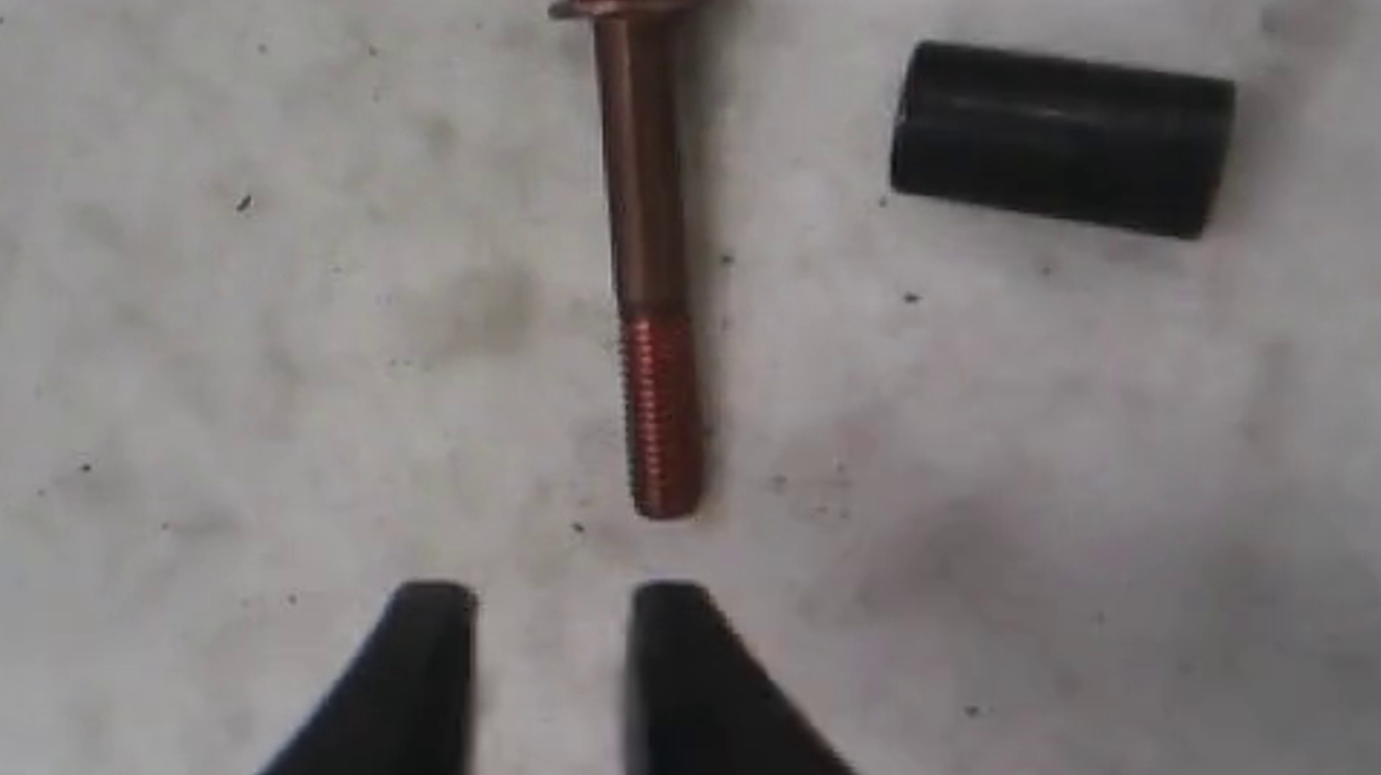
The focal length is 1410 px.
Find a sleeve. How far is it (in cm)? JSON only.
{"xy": [1065, 142], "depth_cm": 15.2}
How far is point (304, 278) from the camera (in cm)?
20.3
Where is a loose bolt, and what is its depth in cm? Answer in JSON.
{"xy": [641, 243], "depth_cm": 17.4}
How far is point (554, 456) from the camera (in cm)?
19.3
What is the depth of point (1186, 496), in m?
0.166
